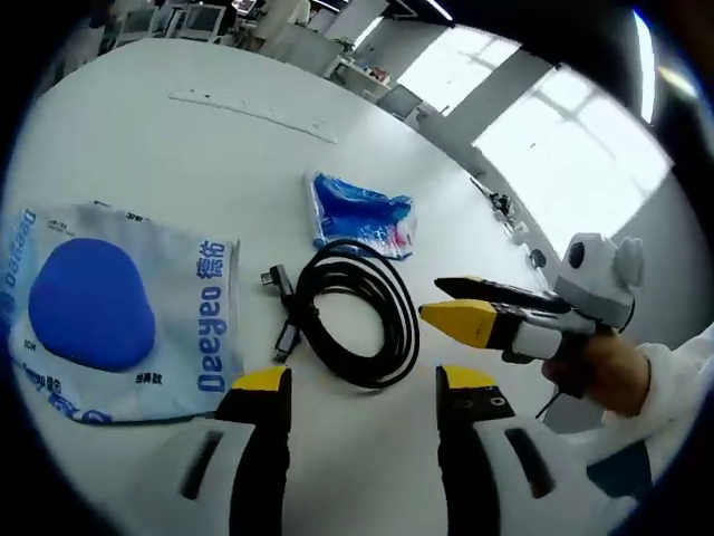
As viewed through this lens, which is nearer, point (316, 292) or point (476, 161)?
point (316, 292)

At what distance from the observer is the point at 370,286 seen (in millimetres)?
207

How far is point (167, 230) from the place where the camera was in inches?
4.38

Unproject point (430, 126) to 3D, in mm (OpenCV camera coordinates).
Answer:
(802, -1700, 2458)

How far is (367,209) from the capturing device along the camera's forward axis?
24.6 centimetres

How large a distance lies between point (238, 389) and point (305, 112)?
451 millimetres

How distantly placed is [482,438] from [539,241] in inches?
87.85

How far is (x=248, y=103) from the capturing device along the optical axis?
0.904 feet

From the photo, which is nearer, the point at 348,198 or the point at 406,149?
the point at 348,198

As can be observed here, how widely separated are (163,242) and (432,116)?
10.917 ft

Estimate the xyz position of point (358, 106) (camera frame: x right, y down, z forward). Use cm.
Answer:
(-2.0, -51.4, 64.0)

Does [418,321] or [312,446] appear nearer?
[312,446]

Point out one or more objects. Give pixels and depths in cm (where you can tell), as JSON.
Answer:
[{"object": "blue tissue pack", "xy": [363, 213], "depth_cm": 24.6}, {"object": "white table", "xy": [166, 145]}, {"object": "coiled black cable", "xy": [351, 314]}]

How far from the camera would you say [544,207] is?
5.477 feet

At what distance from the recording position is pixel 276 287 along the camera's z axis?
159 mm

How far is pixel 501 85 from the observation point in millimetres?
1848

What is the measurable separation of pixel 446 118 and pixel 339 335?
3197 millimetres

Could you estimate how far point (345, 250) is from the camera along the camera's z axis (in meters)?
0.22
